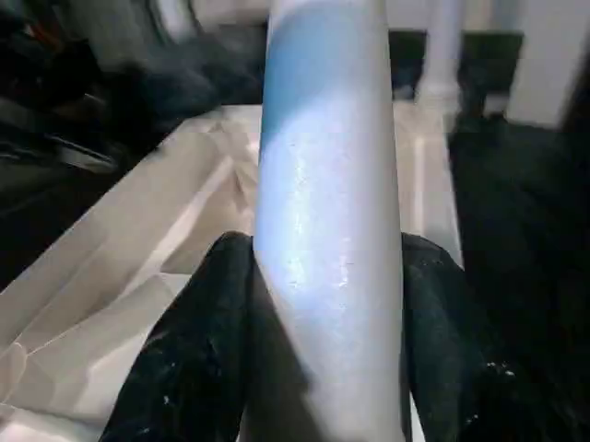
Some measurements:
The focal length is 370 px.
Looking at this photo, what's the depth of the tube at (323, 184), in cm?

~9.0 cm.

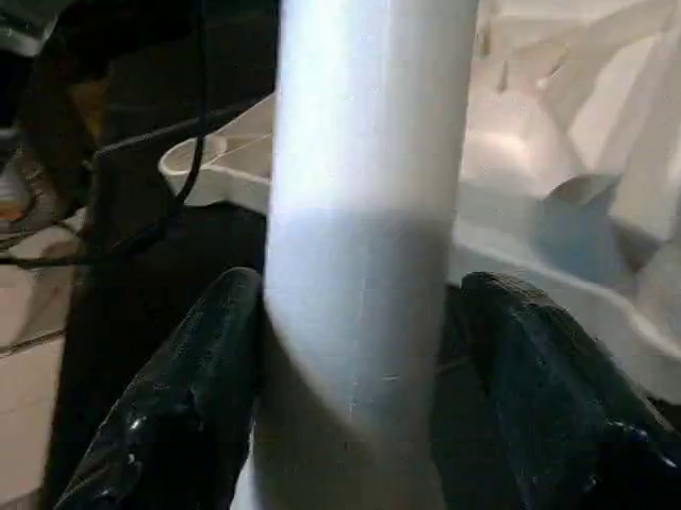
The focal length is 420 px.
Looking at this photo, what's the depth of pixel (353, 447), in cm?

~8.2 cm.

